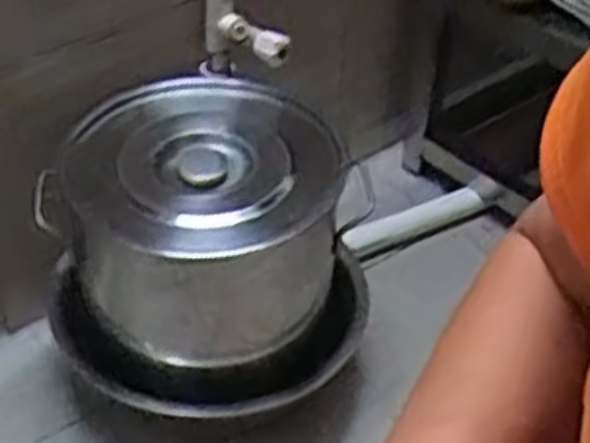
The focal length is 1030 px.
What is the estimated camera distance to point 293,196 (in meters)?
1.095

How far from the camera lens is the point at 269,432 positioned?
4.285 ft

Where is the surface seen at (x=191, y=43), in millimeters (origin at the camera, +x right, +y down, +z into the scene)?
(-137, -236, 1353)

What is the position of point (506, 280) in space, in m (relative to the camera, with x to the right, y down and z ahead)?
(0.088, 0.025, 0.443)

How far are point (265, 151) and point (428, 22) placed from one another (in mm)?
601

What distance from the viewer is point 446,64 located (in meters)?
1.712

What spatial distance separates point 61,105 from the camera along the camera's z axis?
1223mm

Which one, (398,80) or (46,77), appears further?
(398,80)

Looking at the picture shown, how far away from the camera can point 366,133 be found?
1.639m

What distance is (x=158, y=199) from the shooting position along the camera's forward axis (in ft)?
3.656

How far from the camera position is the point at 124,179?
111.8cm

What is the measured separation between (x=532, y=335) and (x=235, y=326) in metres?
0.706

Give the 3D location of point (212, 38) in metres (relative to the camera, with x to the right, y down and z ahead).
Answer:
(-0.103, -0.226, 1.266)

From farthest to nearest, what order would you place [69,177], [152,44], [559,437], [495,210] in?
[495,210], [152,44], [69,177], [559,437]

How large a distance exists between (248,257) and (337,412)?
1.324 feet

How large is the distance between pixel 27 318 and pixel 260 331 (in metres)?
0.464

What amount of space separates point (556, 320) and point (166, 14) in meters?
0.963

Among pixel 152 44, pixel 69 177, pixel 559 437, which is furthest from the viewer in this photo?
pixel 152 44

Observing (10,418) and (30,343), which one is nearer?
(10,418)

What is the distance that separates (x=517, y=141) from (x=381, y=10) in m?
0.358

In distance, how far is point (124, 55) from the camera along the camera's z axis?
1.263 metres

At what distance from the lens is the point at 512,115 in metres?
1.765

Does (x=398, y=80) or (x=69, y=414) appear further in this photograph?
(x=398, y=80)
